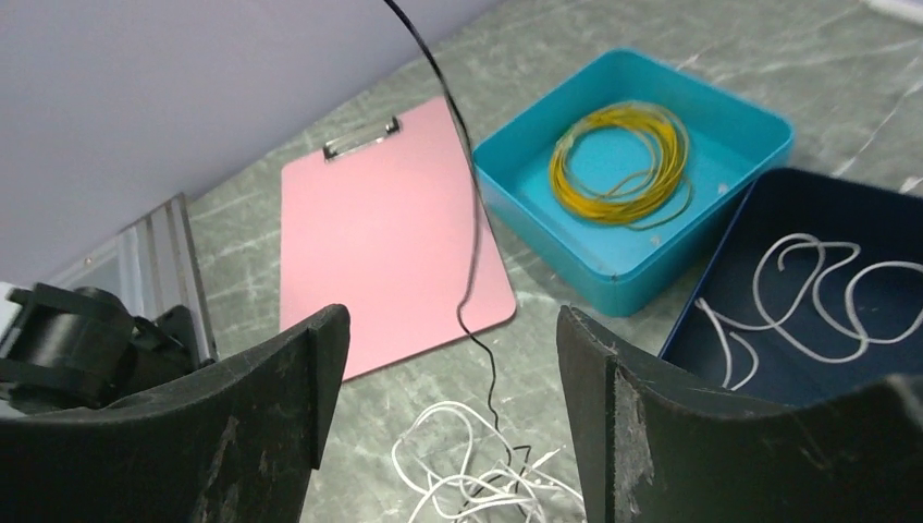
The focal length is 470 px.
> If the image were rotated 180 degrees, which side would the navy tray @ (828, 207) be on, left or right?
Left
> Which half of the photo could you skip when looking for the part of the navy tray @ (828, 207), right or left?
Left
> If arms enter from the left and right edges of the photo and the nearer arm always does the grasp, should the left arm take the yellow coil @ (619, 206)?
No
